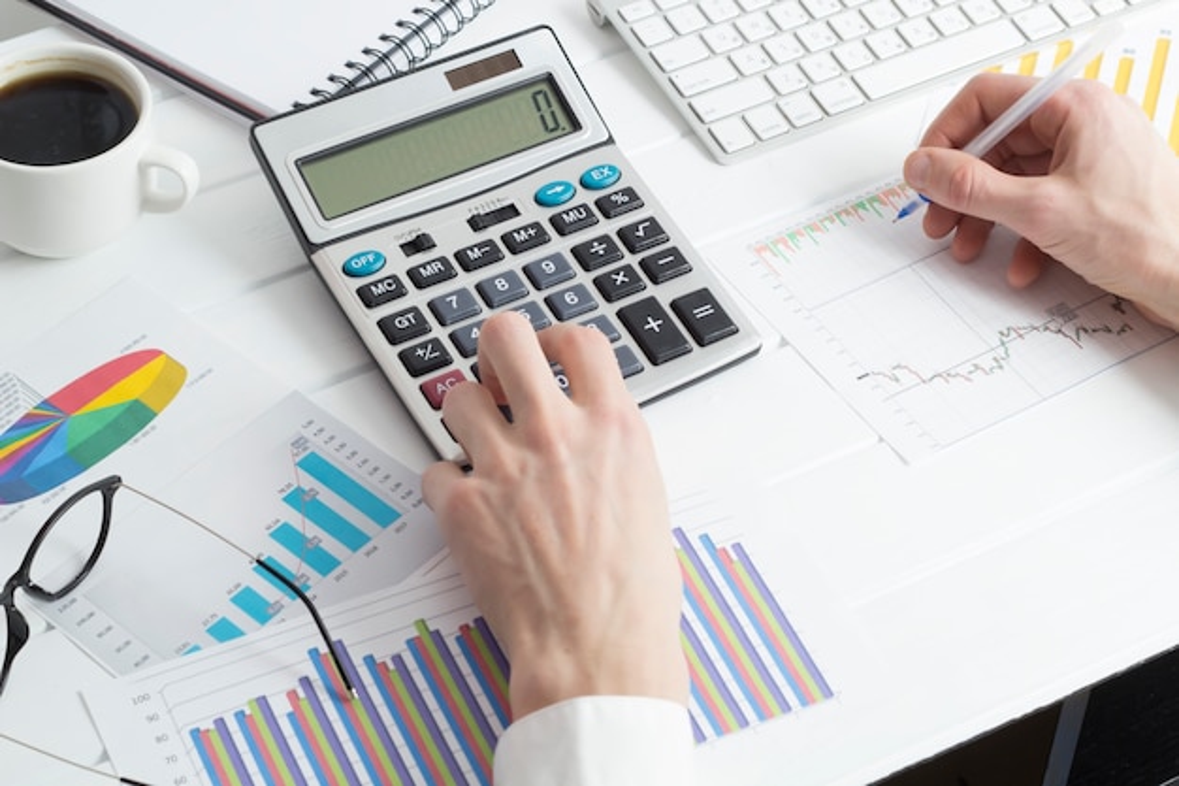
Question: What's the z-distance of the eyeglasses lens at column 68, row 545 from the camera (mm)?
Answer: 896 mm

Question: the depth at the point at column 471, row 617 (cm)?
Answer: 88.7 cm

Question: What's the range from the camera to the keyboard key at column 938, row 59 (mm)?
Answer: 1076 mm

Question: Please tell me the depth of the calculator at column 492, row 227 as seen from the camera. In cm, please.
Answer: 98.2 cm

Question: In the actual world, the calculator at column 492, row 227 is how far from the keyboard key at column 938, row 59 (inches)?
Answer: 9.8 in

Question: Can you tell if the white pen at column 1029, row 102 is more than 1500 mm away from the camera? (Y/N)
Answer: N

